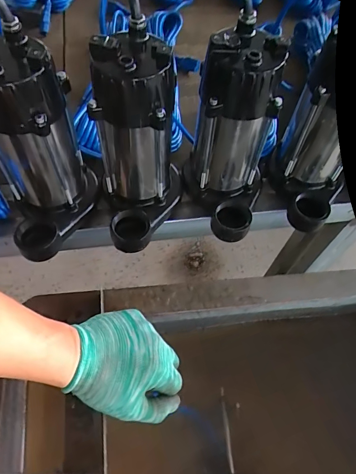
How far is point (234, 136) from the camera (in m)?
0.414
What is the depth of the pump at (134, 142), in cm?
44.6
